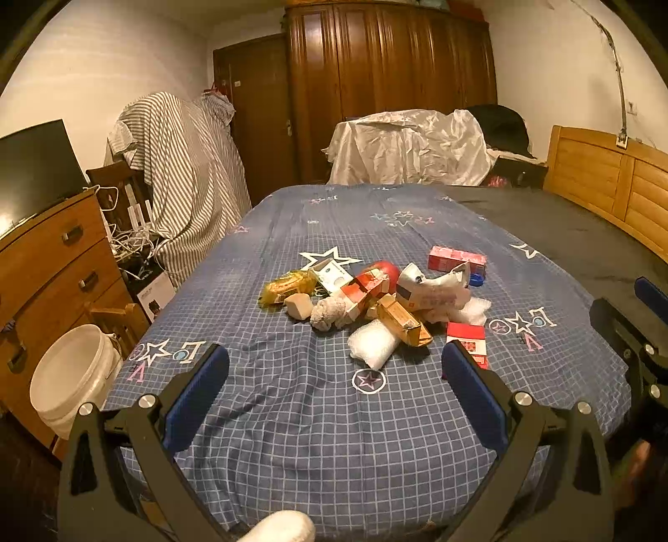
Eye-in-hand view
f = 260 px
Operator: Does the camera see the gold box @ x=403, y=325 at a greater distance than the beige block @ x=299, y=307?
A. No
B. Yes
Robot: A
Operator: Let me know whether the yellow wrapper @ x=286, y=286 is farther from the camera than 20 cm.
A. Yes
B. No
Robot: A
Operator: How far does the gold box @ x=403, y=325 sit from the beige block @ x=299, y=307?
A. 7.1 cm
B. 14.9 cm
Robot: B
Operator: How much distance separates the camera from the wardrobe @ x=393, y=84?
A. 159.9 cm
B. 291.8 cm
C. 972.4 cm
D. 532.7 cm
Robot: A
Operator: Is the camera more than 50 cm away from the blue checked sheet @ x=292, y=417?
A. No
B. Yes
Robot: A
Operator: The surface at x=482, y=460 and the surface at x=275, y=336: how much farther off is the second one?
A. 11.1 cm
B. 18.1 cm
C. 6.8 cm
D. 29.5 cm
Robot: B
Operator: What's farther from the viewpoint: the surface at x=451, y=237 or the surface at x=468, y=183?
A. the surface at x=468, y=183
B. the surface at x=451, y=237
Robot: A
